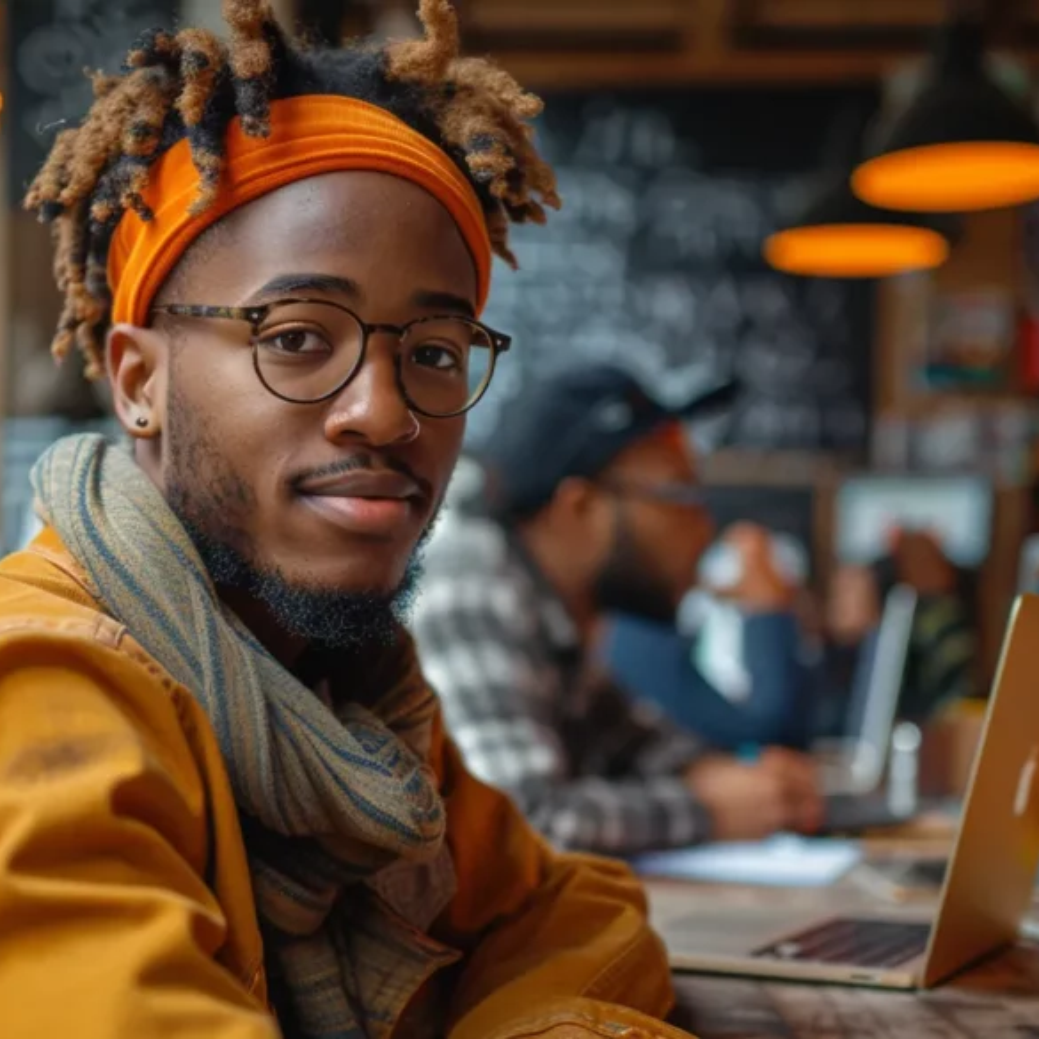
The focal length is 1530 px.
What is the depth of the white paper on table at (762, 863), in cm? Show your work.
Edges: (636, 860), (861, 860)
Real span: about 33.4 cm
Span in the image = 861 - 636 = 225 px
Depth = focal length * real span / span in the image = 1530 * 33.4 / 225 = 227.1 cm
